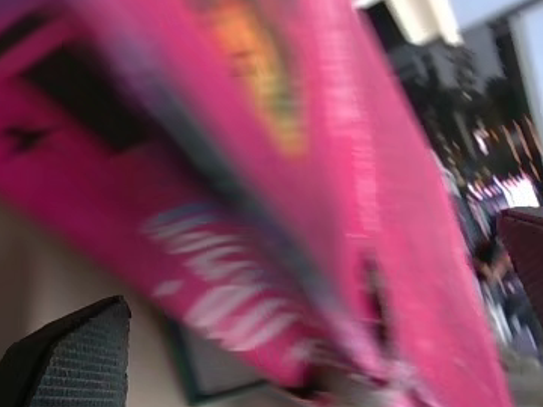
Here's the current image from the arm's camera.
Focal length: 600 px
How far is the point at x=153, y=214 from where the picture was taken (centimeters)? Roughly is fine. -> 10
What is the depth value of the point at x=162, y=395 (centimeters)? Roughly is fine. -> 15
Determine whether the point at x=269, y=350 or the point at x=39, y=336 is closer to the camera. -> point at x=39, y=336
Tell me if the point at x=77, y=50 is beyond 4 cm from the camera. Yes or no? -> yes
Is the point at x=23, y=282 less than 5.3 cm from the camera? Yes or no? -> no
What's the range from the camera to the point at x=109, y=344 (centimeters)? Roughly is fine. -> 9
